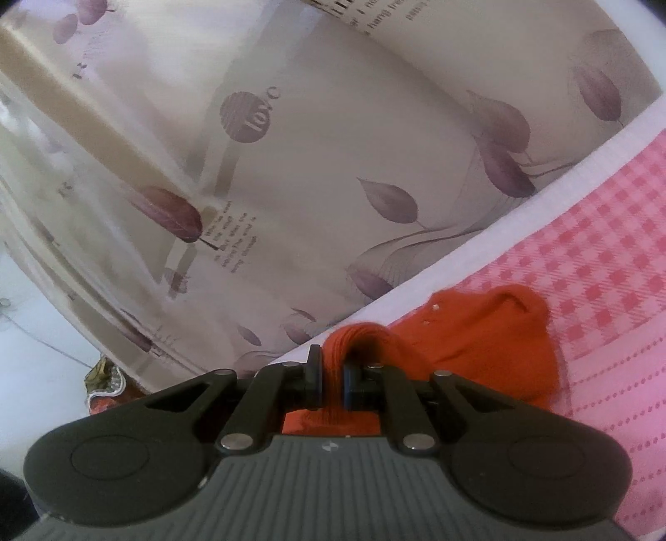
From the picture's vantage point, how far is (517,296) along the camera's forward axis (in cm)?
22.3

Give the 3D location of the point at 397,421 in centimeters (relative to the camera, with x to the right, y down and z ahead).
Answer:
(1.4, 3.2, 6.3)

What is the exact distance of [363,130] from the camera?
32.2cm

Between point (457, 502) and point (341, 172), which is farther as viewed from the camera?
point (341, 172)

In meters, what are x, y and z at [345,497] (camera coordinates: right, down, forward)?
(0.002, 0.037, 0.043)

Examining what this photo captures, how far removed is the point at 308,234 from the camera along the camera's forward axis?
1.408ft

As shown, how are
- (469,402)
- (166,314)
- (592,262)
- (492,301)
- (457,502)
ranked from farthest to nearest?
1. (166,314)
2. (492,301)
3. (592,262)
4. (469,402)
5. (457,502)

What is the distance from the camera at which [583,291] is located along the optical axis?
0.599 ft

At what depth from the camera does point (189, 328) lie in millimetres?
724

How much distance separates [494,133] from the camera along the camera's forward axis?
0.893 ft

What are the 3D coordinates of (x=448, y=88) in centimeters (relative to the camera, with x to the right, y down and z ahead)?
(11.7, -19.3, 25.5)

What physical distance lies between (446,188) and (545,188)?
12.2 cm

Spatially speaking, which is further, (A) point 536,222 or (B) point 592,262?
(A) point 536,222

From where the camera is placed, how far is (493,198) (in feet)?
1.071

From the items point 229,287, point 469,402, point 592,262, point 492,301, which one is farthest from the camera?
point 229,287

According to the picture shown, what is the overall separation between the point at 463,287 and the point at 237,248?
1.117 ft

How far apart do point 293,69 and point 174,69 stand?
0.612ft

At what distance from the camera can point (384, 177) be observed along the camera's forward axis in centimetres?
35.3

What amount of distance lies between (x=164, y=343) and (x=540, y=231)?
0.886 meters

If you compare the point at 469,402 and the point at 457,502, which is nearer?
the point at 457,502

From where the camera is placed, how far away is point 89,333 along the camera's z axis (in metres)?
0.979

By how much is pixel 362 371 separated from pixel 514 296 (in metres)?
0.189

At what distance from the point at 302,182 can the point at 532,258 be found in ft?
0.915
